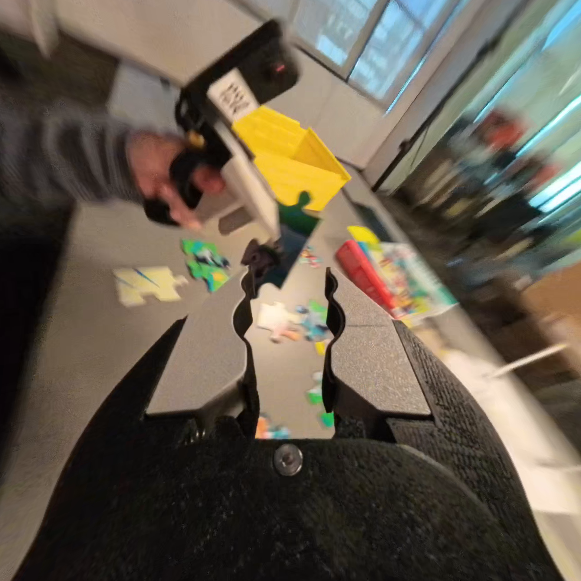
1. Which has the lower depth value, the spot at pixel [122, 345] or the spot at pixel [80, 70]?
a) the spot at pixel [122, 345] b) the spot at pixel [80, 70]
a
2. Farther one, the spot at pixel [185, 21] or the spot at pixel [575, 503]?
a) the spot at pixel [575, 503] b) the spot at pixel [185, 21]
b
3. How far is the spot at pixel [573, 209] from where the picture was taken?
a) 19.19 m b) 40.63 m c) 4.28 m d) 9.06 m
c
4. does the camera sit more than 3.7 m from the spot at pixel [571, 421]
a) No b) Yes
a
